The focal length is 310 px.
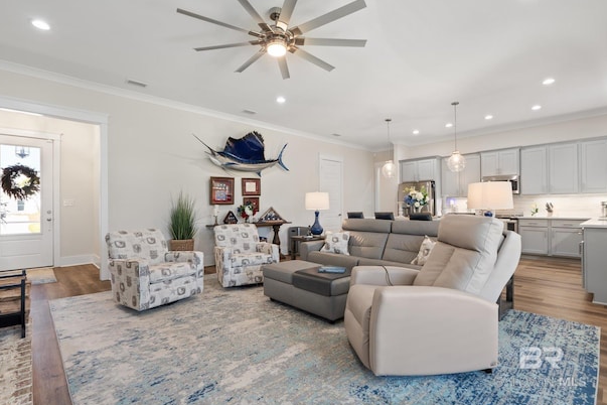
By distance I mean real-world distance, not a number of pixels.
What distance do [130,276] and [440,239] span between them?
3002mm

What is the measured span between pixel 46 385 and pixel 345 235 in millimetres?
3353

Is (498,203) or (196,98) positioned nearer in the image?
(498,203)

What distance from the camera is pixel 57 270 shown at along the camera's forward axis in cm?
514

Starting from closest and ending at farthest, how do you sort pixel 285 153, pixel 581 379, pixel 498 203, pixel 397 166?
pixel 581 379 → pixel 498 203 → pixel 285 153 → pixel 397 166

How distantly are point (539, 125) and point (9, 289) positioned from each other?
28.8ft

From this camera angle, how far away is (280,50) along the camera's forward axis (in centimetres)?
282

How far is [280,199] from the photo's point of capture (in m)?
6.56

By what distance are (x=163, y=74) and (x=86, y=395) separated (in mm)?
3566

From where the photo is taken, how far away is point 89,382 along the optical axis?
193cm

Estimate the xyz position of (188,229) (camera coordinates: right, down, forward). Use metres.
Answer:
(-1.85, 0.43, 4.92)

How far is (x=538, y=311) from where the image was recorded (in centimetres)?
318

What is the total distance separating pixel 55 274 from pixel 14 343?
2.88 meters

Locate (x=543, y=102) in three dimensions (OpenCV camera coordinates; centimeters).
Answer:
(400, -168, 518)

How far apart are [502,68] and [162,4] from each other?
389 centimetres

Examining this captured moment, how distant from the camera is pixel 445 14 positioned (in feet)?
8.96

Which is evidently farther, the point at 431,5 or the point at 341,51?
the point at 341,51

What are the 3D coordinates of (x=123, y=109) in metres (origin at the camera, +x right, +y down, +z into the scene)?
(-2.68, -1.39, 4.49)

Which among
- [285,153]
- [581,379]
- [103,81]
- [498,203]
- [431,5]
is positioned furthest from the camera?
[285,153]

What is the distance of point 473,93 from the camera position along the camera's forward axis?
15.4ft

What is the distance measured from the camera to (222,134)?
5653 millimetres

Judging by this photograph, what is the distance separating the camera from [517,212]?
6.79m

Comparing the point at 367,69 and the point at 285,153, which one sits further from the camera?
the point at 285,153
